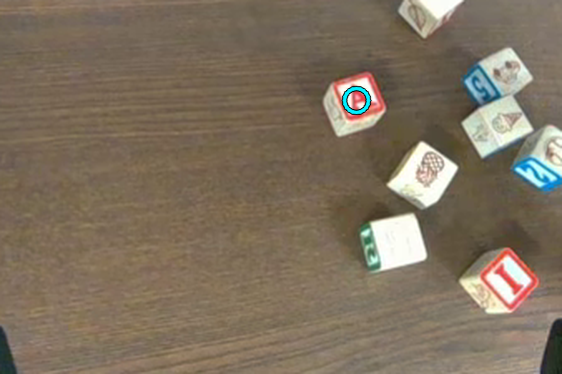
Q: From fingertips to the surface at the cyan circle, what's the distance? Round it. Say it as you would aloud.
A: Twenty-nine centimetres
